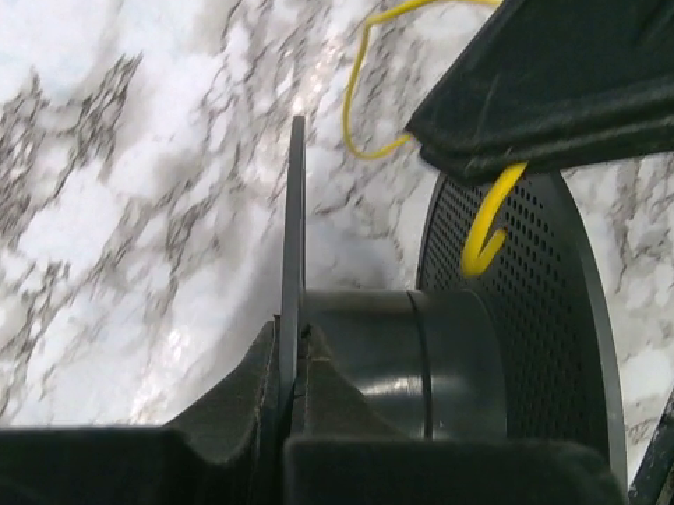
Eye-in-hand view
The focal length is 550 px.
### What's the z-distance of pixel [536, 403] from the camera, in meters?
0.153 meters

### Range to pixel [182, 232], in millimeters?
300 millimeters

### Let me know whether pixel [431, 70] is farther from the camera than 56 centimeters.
no

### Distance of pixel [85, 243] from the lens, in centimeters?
29.1 centimeters

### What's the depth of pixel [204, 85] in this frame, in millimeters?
311 millimeters

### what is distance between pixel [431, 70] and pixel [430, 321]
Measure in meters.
0.206 meters

